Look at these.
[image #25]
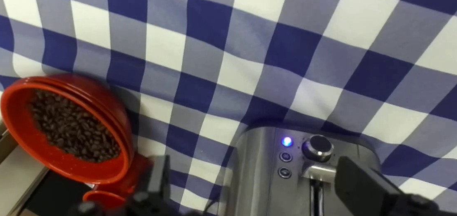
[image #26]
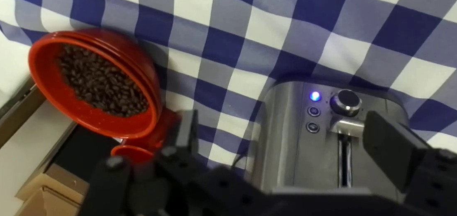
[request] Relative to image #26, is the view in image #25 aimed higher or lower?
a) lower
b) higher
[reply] b
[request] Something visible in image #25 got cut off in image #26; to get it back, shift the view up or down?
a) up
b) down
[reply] a
